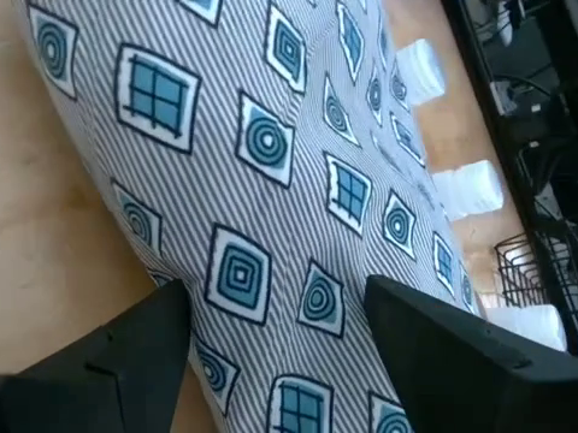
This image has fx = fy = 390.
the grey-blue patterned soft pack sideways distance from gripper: left by 0.013 metres
